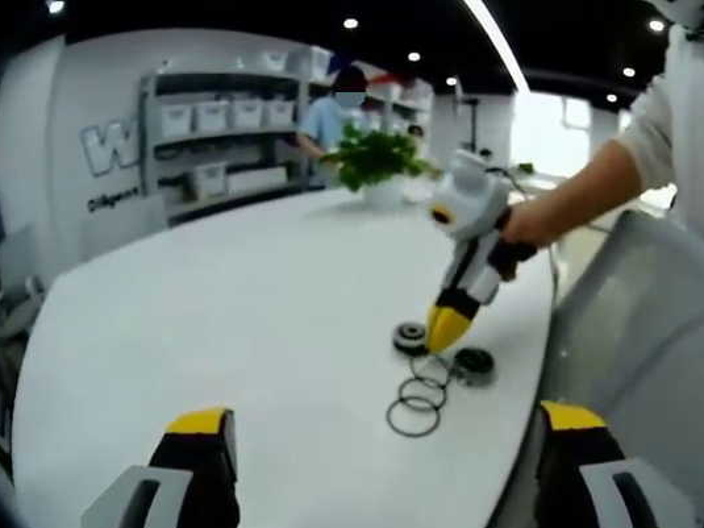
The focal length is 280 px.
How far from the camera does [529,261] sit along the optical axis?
503 millimetres

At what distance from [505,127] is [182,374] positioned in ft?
18.25

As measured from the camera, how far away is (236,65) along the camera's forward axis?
1.73 meters

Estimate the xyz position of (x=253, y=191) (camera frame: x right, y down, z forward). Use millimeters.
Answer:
(-916, -670, 2423)

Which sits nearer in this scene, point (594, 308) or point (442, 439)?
point (442, 439)

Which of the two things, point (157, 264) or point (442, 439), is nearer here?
point (442, 439)

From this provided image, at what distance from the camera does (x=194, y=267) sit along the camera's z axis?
1.732 feet

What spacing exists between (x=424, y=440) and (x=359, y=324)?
17.0 centimetres

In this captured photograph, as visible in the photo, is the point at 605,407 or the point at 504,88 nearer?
the point at 605,407

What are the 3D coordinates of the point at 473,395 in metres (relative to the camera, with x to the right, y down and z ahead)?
(0.107, 0.117, 0.214)

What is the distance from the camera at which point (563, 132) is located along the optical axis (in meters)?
3.46

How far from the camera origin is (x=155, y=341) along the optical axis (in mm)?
294

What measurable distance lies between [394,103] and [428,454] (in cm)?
405.6

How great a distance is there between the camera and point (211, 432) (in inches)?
3.02

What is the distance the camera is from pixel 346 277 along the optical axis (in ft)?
1.50

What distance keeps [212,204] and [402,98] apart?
318.8 cm

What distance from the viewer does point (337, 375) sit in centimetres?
25.2

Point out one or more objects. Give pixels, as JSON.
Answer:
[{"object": "sleeve", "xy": [645, 137]}]
